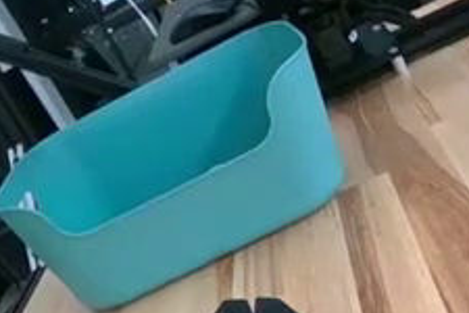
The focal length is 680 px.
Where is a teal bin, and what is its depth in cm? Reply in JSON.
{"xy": [244, 124], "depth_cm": 62.9}
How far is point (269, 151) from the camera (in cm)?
46.5
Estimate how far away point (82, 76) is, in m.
0.74
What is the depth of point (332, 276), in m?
0.44
